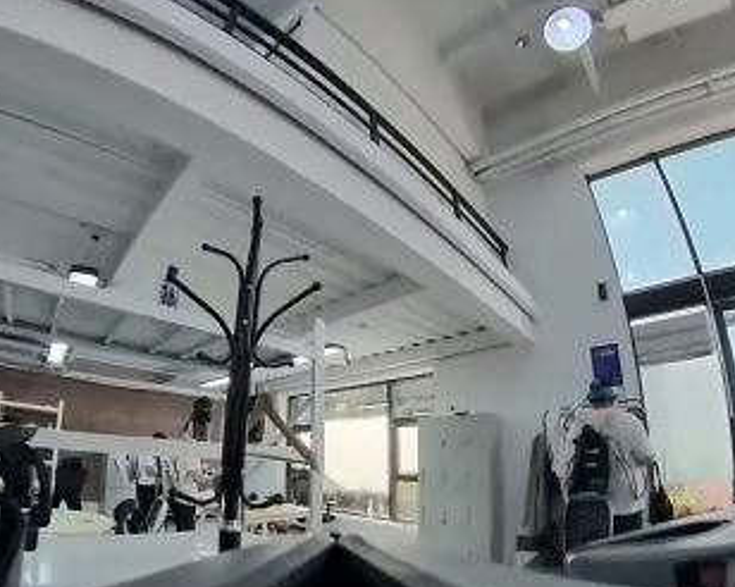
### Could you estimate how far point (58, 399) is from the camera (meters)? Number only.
3.516

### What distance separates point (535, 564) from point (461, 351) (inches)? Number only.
97.4

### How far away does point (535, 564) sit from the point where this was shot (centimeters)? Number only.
269.3

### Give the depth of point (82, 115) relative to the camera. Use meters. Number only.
1.377

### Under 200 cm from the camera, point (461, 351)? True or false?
false

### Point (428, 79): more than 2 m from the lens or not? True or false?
true

